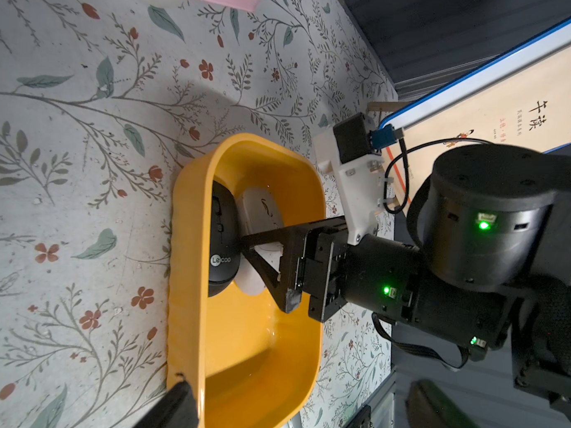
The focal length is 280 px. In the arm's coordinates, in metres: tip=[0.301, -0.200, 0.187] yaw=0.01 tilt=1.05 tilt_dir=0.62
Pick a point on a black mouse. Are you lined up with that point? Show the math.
Black mouse: pixel (224, 229)
Where the gripper would land, going straight down: (98, 322)
Gap right in the picture: about 0.078 m
Gap up in the picture: about 0.064 m
Picture right, in the arm's axes = (cos(yaw), sin(yaw)) = (cos(0.01), sin(0.01)) = (1.000, 0.010)
Picture up, in the arm's axes = (-sin(yaw), cos(yaw)) = (-0.010, 1.000)
Move = gap right * picture right + gap up * picture up = 0.078 * (1.000, 0.010) + 0.064 * (-0.010, 1.000) = (0.077, 0.065) m
Target = tip + move = (0.301, -0.200) + (0.077, 0.065) = (0.378, -0.135) m
Distance to move = sqrt(0.077^2 + 0.065^2) = 0.101 m
Lined up (within 0.02 m)? 0.101 >= 0.02, so no
